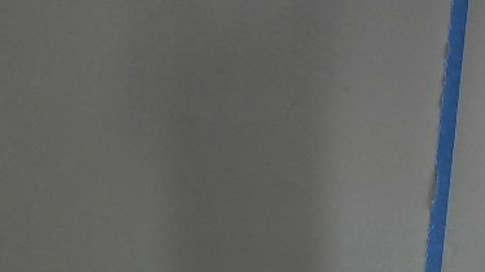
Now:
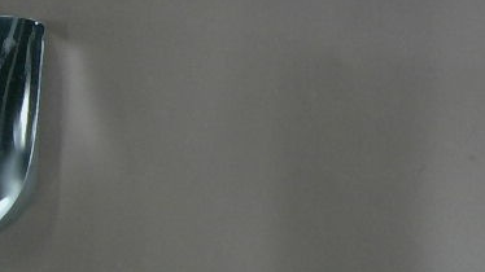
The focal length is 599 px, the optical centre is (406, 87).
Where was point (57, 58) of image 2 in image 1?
out of view
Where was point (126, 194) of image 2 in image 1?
out of view
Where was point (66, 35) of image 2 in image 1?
out of view
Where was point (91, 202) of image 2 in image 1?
out of view
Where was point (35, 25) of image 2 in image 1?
out of view
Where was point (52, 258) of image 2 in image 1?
out of view
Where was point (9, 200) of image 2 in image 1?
out of view
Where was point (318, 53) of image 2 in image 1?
out of view
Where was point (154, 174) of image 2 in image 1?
out of view
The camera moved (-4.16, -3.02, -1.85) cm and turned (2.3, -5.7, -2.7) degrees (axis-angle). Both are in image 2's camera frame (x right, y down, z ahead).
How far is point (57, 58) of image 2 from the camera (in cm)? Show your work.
Same point in image 1: out of view, so can't triangulate
Depth: about 40.4 cm
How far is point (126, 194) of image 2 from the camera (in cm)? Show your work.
Same point in image 1: out of view, so can't triangulate
Depth: about 39.7 cm
